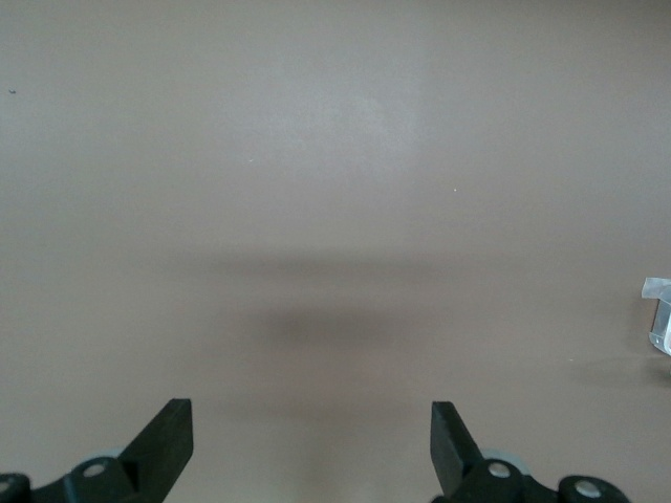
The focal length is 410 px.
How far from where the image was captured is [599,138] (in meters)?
0.532

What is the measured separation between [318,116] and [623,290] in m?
0.492

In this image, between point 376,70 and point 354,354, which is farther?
point 354,354

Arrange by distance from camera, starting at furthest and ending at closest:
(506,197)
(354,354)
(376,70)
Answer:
(354,354) → (506,197) → (376,70)

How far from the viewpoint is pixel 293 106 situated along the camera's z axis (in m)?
0.519

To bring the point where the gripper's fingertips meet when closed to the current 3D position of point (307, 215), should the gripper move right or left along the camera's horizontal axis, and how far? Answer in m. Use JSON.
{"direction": "left", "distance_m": 0.031}

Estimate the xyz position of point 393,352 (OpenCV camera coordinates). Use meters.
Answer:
(0.079, 0.140, 0.587)

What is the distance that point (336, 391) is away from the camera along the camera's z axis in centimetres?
59.7

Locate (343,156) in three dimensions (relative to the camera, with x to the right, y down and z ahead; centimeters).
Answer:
(0.6, -13.0, 53.2)

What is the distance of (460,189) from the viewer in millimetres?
543

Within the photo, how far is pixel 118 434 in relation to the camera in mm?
605

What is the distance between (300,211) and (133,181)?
0.223m

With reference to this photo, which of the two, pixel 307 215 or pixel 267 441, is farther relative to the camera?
pixel 267 441

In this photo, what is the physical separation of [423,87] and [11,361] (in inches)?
27.07

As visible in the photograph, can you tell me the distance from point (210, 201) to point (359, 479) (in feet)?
1.555

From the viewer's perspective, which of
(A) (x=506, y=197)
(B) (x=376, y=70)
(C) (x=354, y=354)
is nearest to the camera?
(B) (x=376, y=70)

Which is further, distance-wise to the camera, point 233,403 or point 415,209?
point 233,403

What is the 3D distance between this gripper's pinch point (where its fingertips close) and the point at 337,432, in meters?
0.490

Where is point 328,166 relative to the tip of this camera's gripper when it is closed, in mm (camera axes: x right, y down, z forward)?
(-3, -181, 370)

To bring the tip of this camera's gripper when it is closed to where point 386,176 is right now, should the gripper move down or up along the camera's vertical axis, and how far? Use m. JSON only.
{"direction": "up", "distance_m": 0.167}

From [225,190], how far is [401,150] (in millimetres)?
237

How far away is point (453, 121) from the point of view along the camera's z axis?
52.5cm

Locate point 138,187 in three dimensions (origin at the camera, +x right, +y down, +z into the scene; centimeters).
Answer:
(-26.5, -9.2, 53.6)

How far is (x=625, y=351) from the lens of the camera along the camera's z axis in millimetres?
593

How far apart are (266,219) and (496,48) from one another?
36.6 cm

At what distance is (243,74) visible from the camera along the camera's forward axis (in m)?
0.511

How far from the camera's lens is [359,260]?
1.836 feet
